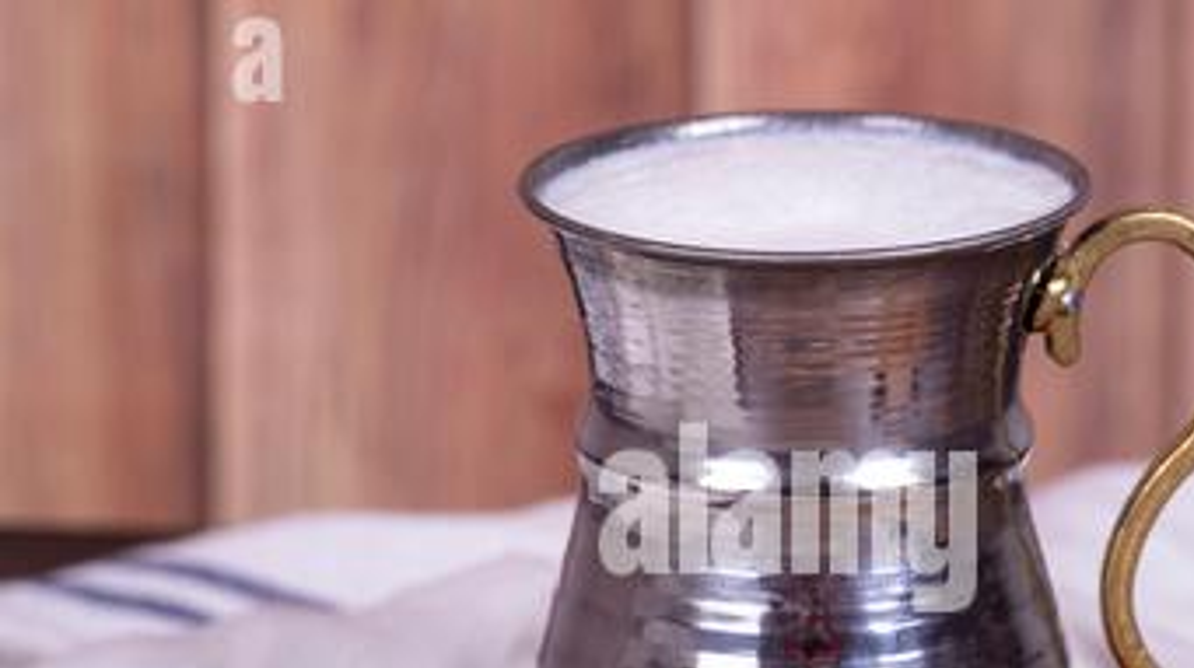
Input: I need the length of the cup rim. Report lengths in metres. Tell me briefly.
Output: The overall length of the cup rim works out to 0.088 metres.
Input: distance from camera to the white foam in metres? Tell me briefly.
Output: The camera sees the white foam at a depth of 0.835 metres.
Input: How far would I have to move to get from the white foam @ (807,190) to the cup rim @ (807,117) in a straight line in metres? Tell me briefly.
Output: The distance from the white foam @ (807,190) to the cup rim @ (807,117) is 0.023 metres.
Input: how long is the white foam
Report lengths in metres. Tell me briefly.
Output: Lengthwise, the white foam comes in at around 0.082 metres.
